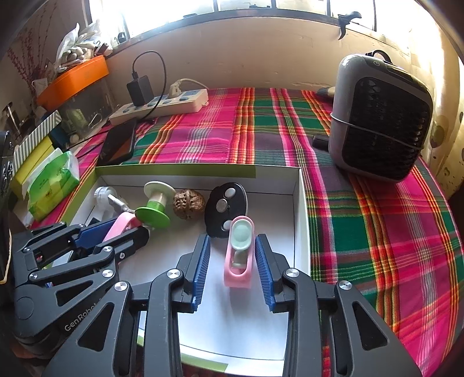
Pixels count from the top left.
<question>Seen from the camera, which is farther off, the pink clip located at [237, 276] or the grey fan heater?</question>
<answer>the grey fan heater</answer>
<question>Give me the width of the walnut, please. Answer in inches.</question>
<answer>roughly 1.1 inches</answer>
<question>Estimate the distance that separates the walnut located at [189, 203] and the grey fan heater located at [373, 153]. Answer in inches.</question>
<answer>roughly 7.2 inches</answer>
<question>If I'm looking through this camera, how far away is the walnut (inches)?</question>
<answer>roughly 5.5 inches</answer>
